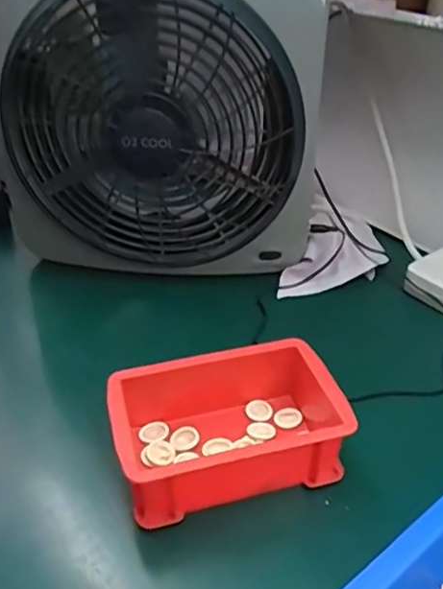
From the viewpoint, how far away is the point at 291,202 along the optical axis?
0.553m

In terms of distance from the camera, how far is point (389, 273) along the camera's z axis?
0.603m

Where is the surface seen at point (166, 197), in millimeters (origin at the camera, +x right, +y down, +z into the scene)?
(-53, -95, 567)

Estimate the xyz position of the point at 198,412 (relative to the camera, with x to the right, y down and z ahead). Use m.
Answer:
(-0.017, 0.089, 0.445)

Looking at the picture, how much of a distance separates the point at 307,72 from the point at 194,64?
0.107 meters

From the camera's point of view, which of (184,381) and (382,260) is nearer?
(184,381)

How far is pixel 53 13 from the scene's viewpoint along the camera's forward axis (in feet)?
1.623

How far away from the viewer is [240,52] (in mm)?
488

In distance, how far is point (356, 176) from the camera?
669 millimetres

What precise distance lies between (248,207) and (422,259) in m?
0.184

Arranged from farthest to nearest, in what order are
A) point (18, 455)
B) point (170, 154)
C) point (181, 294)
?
point (18, 455), point (181, 294), point (170, 154)

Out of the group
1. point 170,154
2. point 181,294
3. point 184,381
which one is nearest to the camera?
point 184,381

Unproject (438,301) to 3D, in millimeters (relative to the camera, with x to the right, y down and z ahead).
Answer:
(207, 7, 556)

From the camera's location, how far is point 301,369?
1.443ft

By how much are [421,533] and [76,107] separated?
0.433 meters

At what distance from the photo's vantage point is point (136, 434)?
1.410ft

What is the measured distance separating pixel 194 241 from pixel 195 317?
95 mm

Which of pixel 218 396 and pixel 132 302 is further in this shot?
pixel 132 302

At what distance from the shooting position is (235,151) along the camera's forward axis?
0.522 metres

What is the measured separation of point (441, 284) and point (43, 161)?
401 mm

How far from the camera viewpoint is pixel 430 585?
1.085 feet

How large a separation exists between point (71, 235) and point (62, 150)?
99 millimetres

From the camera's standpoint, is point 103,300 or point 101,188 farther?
point 103,300
